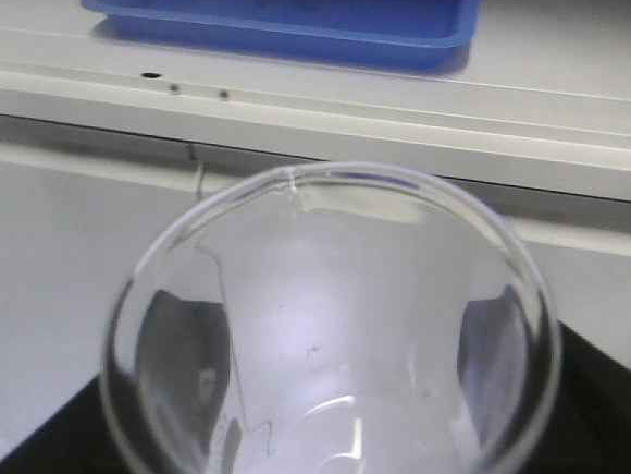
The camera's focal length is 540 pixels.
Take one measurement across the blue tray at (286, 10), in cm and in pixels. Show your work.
Physical size ≈ 31.0 cm
Edges: (97, 10), (477, 10)
Size in the image = 477 − 97 = 380 px
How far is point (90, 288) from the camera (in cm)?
53.1
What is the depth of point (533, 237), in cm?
38.1
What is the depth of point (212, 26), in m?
0.429
